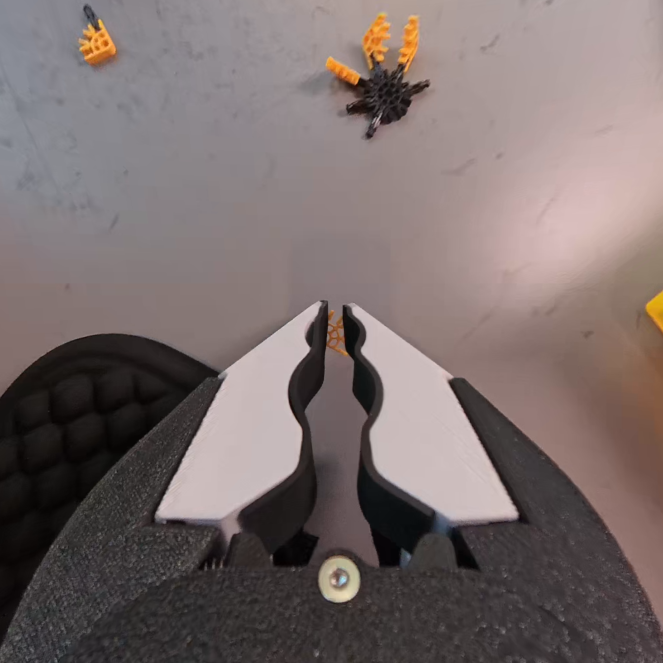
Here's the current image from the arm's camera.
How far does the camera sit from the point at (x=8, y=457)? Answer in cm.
about 14.1 centimetres
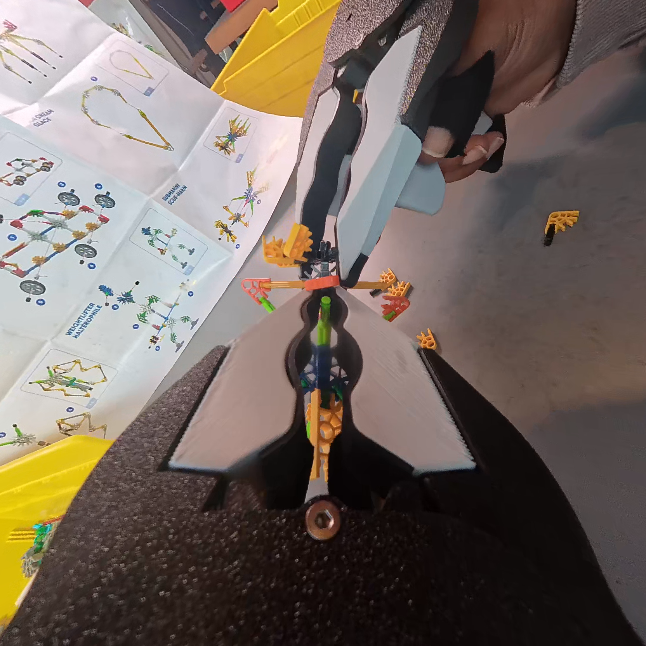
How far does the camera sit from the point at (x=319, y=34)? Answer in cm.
about 33.9 centimetres
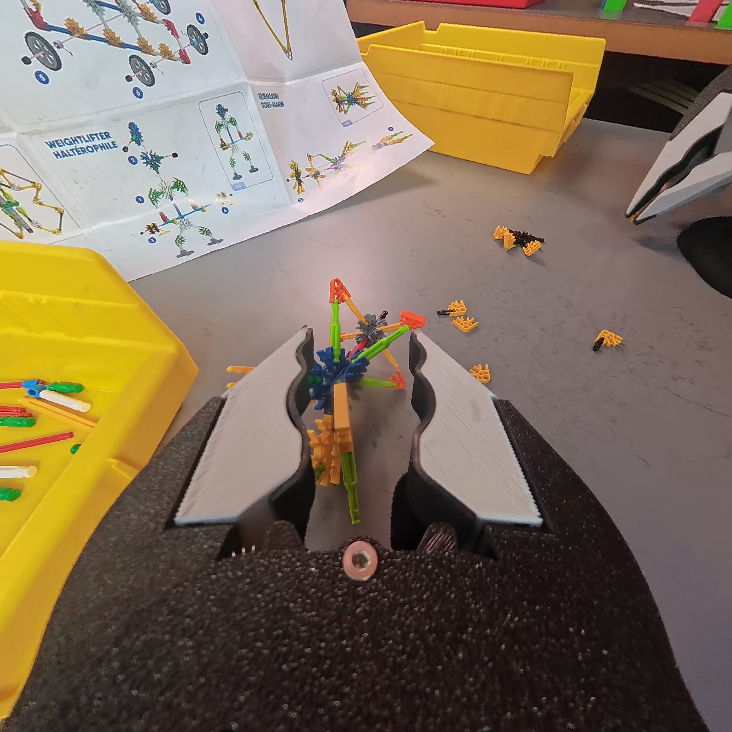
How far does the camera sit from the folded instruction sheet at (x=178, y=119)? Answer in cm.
about 27.3 centimetres
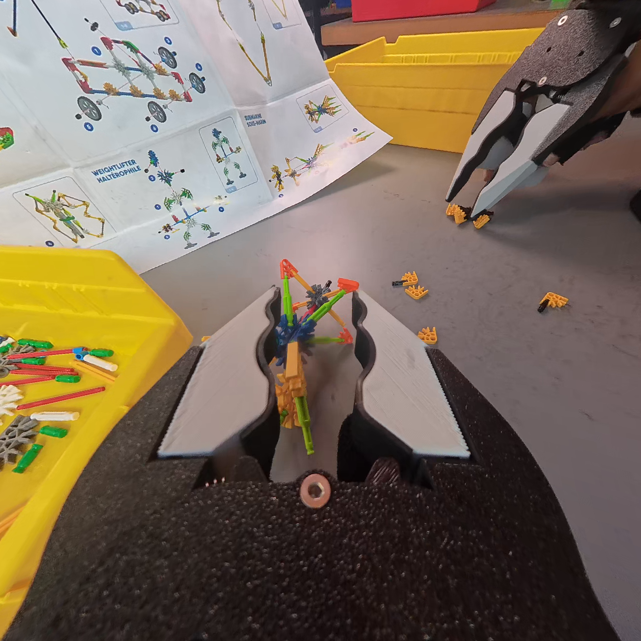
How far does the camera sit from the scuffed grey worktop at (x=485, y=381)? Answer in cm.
about 18.7 centimetres
